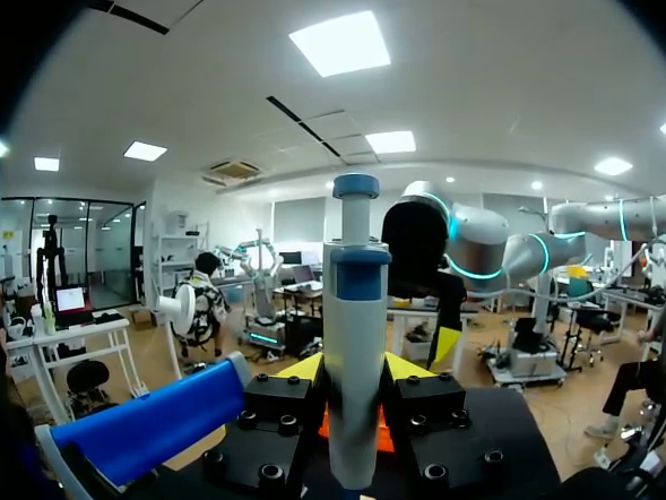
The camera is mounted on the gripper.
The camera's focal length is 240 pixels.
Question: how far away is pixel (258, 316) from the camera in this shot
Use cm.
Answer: The distance from the camera to pixel (258, 316) is 284 cm.

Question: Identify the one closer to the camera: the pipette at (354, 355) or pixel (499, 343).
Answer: Of pixel (499, 343) and the pipette at (354, 355), the one nearer the lens is the pipette at (354, 355).

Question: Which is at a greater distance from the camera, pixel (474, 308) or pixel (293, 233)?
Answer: From the camera's viewpoint, the farther of pixel (474, 308) and pixel (293, 233) is pixel (293, 233).

